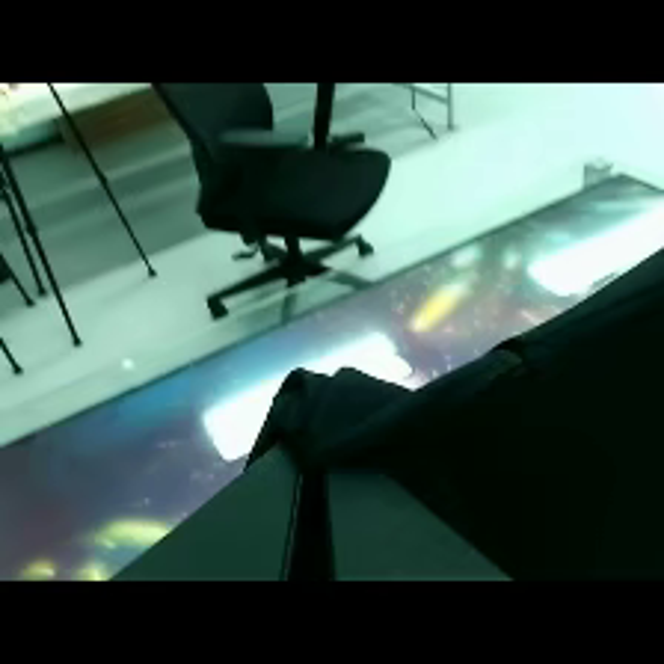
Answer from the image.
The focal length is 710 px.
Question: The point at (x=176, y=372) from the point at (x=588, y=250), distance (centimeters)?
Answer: About 71.2 centimeters.

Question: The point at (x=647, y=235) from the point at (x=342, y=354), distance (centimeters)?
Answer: About 56.2 centimeters.

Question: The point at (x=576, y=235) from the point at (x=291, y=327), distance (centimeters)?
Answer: About 51.8 centimeters.

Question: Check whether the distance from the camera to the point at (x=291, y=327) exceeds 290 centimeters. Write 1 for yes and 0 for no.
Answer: 0

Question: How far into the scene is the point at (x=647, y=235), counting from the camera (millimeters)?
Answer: I'd estimate 1196 millimeters.

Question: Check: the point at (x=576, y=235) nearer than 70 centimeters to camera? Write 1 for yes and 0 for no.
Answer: 0

